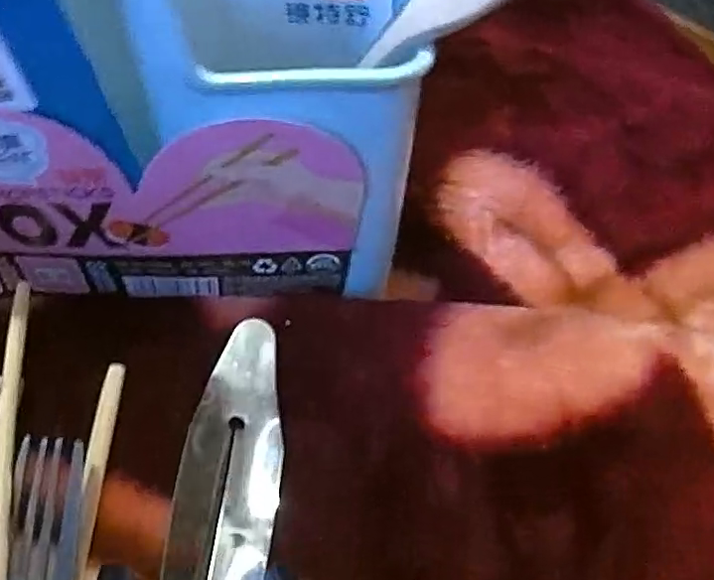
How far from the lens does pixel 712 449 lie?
14.1cm

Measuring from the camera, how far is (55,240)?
5.51 inches

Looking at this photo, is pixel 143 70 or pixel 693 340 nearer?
pixel 143 70

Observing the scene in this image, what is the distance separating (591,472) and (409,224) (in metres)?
0.103

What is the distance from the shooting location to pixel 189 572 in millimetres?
100

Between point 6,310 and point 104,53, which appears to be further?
point 6,310

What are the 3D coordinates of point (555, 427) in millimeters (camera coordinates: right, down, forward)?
(50, 31, 142)

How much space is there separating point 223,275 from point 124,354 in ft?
0.109

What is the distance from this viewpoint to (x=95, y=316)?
0.157 m

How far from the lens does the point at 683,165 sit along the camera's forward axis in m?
0.224

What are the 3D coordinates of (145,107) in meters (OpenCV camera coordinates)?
(-0.038, -0.037, 0.110)

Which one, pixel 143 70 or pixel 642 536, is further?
pixel 642 536

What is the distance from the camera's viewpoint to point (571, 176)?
212 mm

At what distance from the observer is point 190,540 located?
0.341ft

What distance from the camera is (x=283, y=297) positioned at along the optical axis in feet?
0.534

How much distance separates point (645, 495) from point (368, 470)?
0.231 feet

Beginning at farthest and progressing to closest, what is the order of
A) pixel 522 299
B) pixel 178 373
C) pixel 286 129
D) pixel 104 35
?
pixel 522 299
pixel 178 373
pixel 286 129
pixel 104 35

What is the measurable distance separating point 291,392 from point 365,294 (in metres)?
0.043

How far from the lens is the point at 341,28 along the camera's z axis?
15.9 centimetres

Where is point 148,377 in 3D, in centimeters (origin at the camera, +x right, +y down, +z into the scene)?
(-5.2, 2.1, 14.4)

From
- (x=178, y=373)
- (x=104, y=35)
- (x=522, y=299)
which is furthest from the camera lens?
(x=522, y=299)

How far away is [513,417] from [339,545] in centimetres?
5.3

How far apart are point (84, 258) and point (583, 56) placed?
25.1 centimetres
